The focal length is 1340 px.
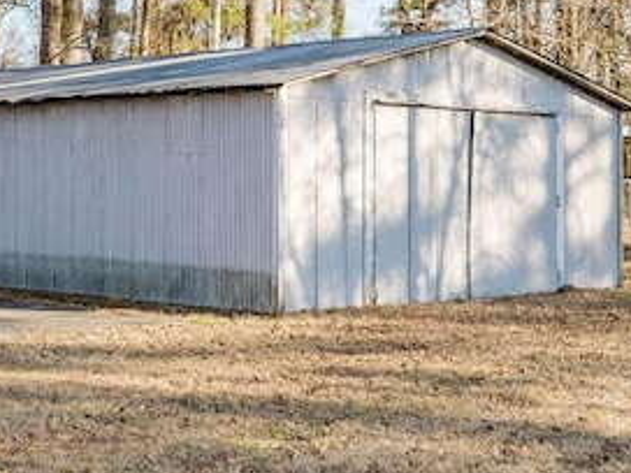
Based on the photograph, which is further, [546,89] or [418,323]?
[546,89]

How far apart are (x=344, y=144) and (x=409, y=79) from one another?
132cm

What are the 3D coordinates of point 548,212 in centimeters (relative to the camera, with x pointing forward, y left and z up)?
(1677, -285, 31)

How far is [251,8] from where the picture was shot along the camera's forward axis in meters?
26.6

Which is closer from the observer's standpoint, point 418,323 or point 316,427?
point 316,427

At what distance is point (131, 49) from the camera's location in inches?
1325

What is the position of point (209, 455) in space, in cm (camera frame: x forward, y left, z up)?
(666, 53, -109)

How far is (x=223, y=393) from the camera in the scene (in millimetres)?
8569

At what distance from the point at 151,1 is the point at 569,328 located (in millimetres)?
22324

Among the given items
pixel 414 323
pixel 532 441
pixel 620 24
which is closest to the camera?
pixel 532 441

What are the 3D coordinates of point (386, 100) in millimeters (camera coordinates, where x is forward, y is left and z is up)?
(14283, -745, 1442)

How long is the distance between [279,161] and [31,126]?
401cm

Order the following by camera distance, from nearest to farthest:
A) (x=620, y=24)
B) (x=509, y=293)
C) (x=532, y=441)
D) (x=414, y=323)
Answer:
(x=532, y=441) → (x=414, y=323) → (x=509, y=293) → (x=620, y=24)

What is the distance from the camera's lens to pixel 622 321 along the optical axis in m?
13.3

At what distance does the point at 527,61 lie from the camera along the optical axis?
53.2ft

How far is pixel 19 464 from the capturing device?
6322mm

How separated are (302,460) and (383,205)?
26.0 feet

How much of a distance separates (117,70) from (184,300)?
4.25m

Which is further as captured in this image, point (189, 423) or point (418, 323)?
point (418, 323)

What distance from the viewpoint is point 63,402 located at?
26.5ft

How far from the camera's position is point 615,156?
691 inches

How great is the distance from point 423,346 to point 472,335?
1.04 m

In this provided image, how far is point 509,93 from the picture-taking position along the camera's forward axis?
629 inches
